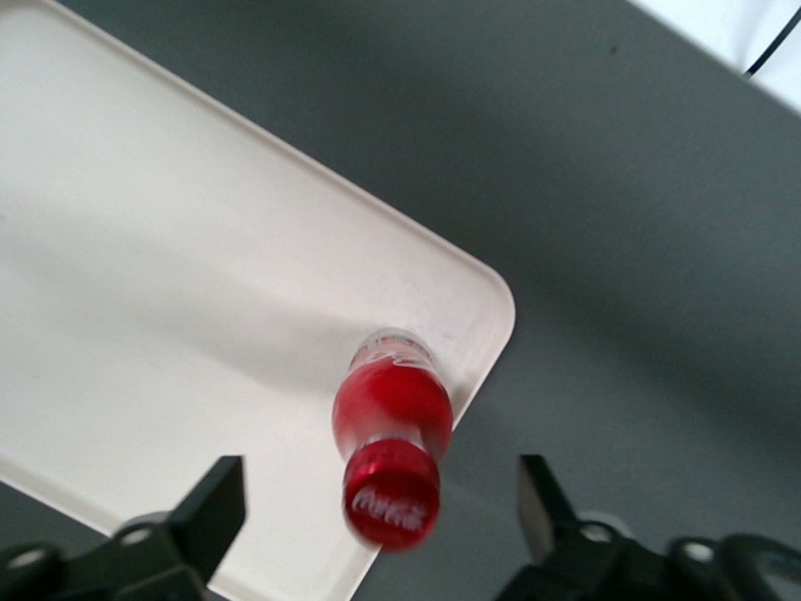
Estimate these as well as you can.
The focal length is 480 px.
- How much should the hand move in the plane normal to the approach direction to point right at the bottle?
- 5 millimetres to the right; 5 millimetres up
- How much should the hand move in the plane normal to the approach direction to point right at the tray @ (x=195, y=276)?
- 124 millimetres to the left; 49 millimetres up
- Please tell me the depth of the bottle as seen from the camera.
- approx. 186 millimetres
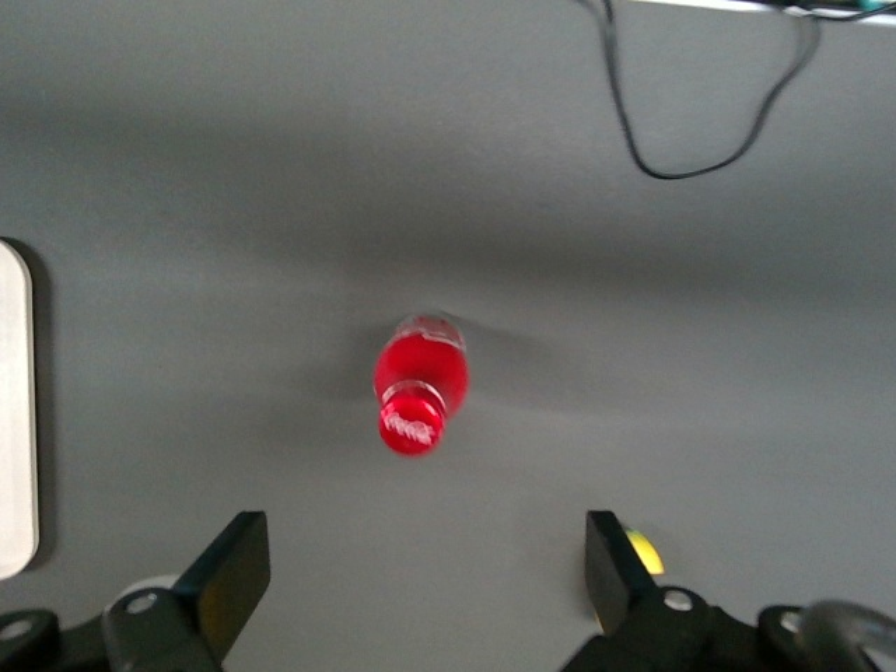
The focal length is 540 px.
- Please tell me the depth of the bottle as seen from the camera.
- approx. 251 millimetres
